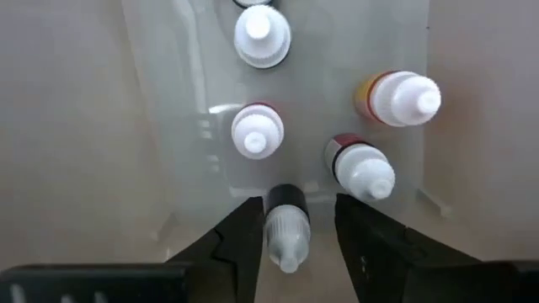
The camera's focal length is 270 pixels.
Prompt: Would a person carrying the tray at (169, 126) over to the dark-banded bottle at (286, 227) have to move it toward the right or the left side of the photo? Answer in JSON.
Response: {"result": "right"}

Prompt: To head to the tray at (169, 126), should the dark-banded bottle at (286, 227) move down or up in the image? Answer in JSON.
Response: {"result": "up"}

